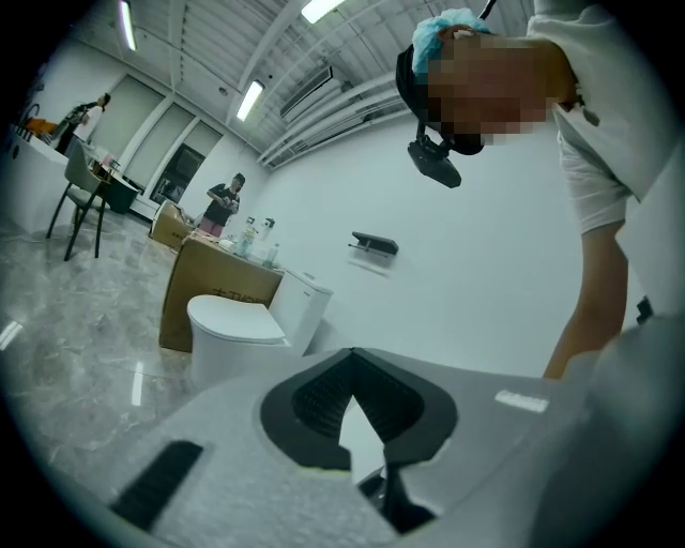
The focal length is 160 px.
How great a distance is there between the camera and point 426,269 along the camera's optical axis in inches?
29.62

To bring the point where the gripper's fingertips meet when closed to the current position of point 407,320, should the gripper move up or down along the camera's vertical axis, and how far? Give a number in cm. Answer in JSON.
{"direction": "down", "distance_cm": 19.5}

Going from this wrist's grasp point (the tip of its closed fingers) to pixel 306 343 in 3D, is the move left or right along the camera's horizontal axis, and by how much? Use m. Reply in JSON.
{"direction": "left", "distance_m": 0.233}

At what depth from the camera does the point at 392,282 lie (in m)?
0.837

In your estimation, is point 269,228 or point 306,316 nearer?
point 306,316

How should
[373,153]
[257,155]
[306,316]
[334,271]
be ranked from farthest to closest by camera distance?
[257,155] → [373,153] → [334,271] → [306,316]

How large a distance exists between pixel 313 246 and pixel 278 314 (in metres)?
0.673

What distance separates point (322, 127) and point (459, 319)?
9.298 ft

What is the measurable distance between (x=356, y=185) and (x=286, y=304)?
1.126 metres

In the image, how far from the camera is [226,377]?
55.7 cm

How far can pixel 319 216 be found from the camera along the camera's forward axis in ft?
4.903

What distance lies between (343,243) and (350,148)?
4.625 ft

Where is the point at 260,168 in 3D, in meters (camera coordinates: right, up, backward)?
(-2.378, 2.714, -3.671)

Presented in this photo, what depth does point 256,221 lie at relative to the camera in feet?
9.438

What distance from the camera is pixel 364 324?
2.754ft

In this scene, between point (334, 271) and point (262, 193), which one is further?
point (262, 193)

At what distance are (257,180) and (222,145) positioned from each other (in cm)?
132.9

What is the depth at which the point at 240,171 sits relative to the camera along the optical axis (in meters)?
3.330

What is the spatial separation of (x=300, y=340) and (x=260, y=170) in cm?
470.9

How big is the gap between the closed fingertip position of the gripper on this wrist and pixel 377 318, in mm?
746

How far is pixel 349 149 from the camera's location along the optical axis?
1.726 meters

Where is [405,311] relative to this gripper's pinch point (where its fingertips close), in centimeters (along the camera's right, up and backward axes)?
(26.6, -15.8, -63.2)

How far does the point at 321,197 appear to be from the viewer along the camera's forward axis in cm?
161.3

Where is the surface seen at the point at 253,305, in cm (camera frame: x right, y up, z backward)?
(-57.0, -22.4, -87.7)

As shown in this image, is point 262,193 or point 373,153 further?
point 262,193

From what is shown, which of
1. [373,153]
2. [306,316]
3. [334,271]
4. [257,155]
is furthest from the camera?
[257,155]

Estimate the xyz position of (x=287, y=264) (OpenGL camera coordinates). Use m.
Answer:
(-0.594, 0.034, -1.524)
